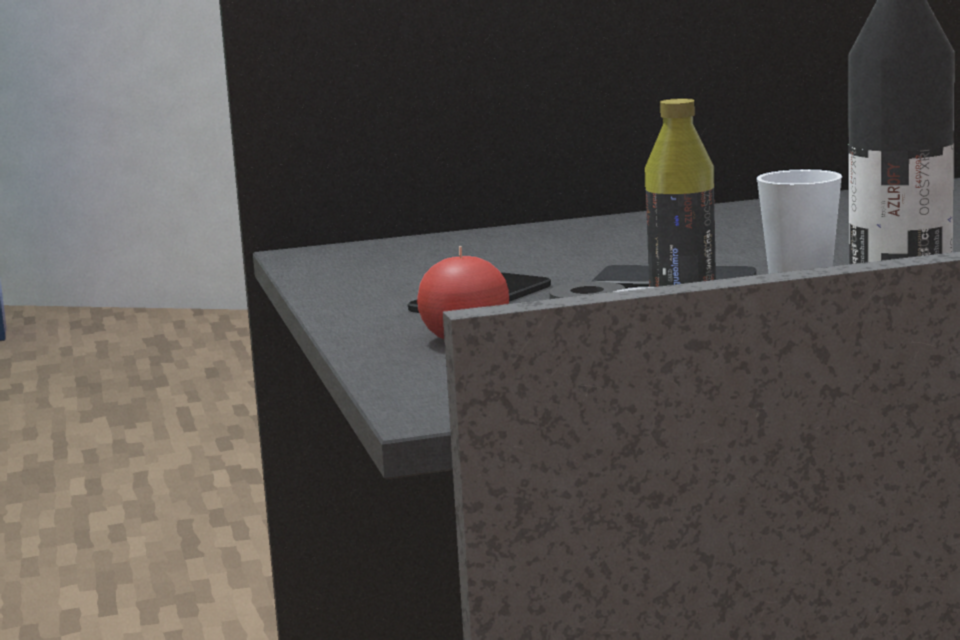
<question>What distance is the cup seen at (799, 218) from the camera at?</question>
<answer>That's 1.55 m.</answer>
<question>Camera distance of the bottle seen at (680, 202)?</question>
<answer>Looks like 1.52 m.</answer>
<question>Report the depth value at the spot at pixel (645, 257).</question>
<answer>Its depth is about 1.81 m.</answer>
